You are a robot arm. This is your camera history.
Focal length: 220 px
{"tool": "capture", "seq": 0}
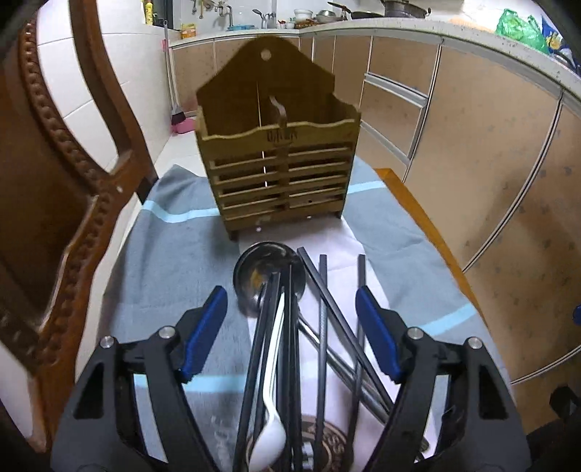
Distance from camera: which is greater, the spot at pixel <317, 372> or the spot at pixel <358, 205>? the spot at pixel <358, 205>
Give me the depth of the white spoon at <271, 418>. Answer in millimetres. about 123 mm
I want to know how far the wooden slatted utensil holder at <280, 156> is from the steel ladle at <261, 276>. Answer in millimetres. about 113 mm
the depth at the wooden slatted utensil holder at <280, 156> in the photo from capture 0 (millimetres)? about 171 mm
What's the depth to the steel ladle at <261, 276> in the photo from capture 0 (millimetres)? about 212 mm
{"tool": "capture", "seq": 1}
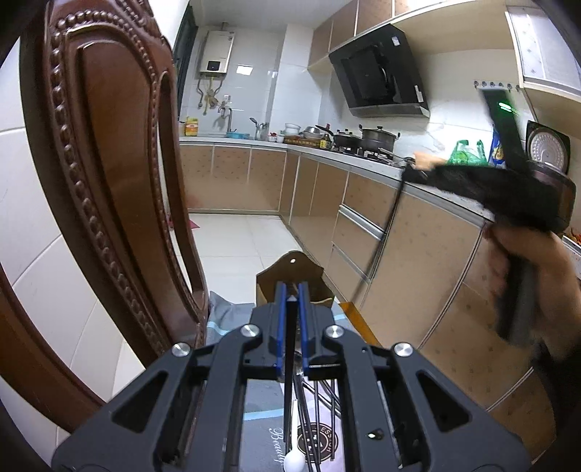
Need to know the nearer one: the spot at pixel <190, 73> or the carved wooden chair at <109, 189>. the carved wooden chair at <109, 189>
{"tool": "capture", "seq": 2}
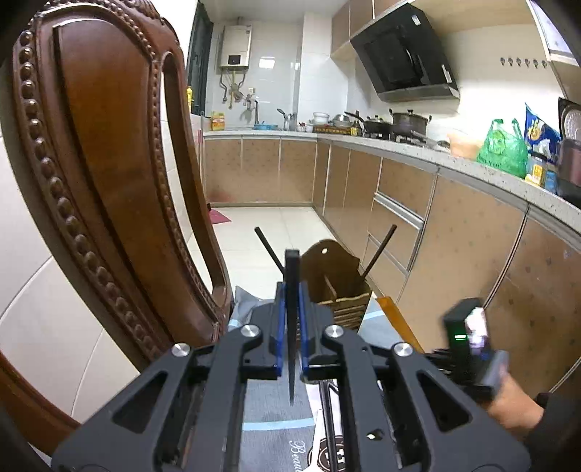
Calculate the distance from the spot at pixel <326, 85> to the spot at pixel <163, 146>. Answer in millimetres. about 1811 mm
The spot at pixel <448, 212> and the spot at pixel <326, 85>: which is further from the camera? the spot at pixel <326, 85>
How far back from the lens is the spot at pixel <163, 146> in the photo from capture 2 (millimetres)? about 1018 mm
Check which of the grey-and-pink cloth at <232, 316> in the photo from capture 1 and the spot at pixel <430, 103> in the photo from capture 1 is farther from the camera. the spot at pixel <430, 103> in the photo from capture 1
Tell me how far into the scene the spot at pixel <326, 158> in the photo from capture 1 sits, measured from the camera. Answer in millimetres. about 1404 mm
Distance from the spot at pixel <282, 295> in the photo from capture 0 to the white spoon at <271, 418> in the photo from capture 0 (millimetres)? about 107 mm
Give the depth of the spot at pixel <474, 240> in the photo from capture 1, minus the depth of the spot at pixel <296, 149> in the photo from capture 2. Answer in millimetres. -1594 mm
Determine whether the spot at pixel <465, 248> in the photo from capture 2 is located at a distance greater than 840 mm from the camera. no
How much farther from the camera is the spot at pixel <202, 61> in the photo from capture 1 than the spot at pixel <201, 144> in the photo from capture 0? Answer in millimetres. 1668 mm
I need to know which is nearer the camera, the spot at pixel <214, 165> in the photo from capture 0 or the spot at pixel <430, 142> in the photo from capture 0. the spot at pixel <214, 165> in the photo from capture 0
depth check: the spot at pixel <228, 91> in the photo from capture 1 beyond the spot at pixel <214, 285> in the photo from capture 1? yes
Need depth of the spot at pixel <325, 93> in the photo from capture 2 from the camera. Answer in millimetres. about 2024 mm
